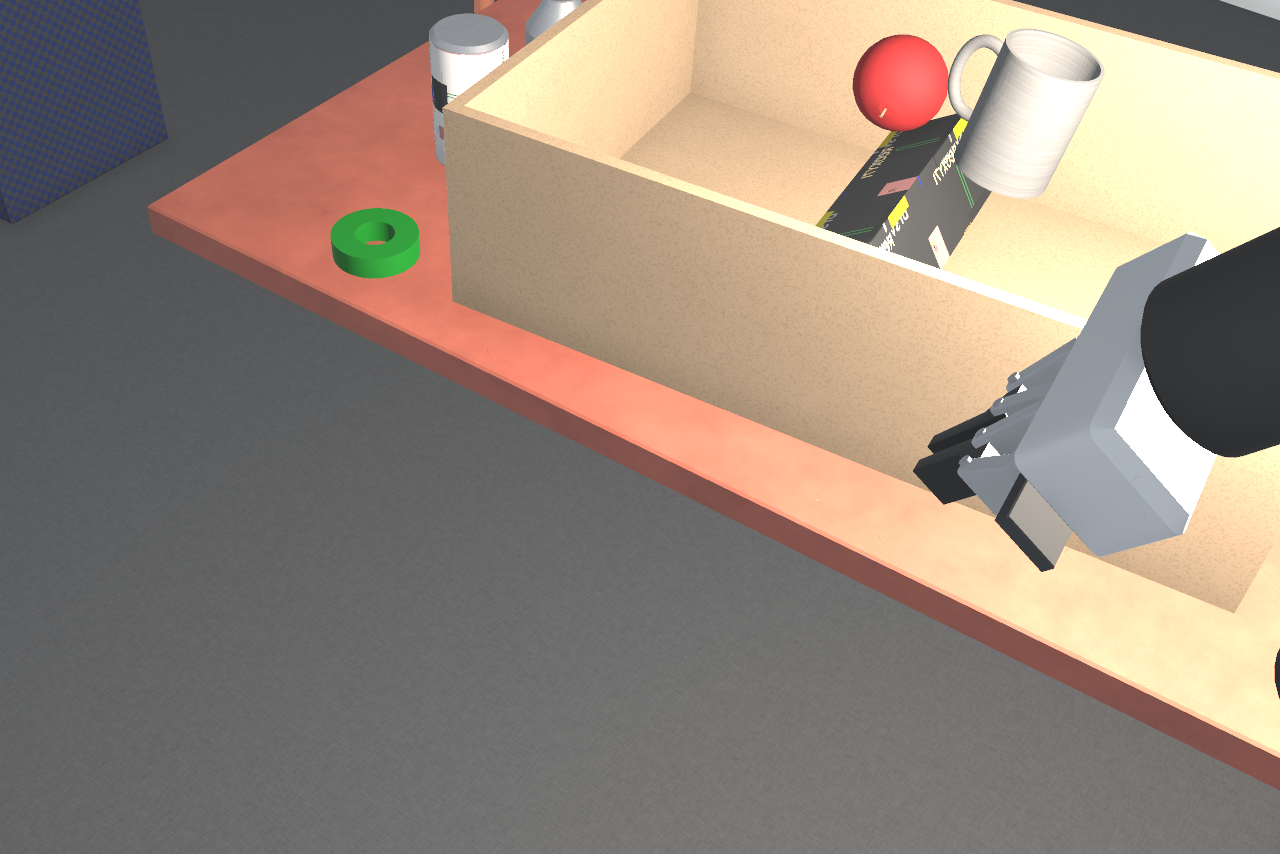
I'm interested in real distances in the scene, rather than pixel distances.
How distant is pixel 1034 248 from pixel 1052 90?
183mm

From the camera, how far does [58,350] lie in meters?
1.997

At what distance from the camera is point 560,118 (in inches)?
42.13

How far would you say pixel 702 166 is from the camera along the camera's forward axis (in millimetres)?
1200

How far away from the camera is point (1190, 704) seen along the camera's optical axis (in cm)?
80.3

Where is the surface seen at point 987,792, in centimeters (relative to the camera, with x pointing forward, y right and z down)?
(153.4, 39.8, 41.9)

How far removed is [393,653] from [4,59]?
117.5cm

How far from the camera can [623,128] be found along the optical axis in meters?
1.186

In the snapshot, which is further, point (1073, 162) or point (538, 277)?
point (1073, 162)

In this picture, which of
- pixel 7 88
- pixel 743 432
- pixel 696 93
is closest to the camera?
pixel 743 432

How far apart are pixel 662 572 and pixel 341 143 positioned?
30.09 inches

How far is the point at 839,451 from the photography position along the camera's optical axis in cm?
94.0

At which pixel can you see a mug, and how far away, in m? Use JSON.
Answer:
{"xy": [1023, 109], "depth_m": 0.998}

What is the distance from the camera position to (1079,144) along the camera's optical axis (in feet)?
3.724

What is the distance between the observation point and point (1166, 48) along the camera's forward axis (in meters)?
1.053

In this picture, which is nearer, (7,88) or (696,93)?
(696,93)

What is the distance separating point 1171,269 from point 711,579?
133.3 cm

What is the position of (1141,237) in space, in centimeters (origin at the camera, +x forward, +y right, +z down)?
(115.6, 43.3, -16.4)
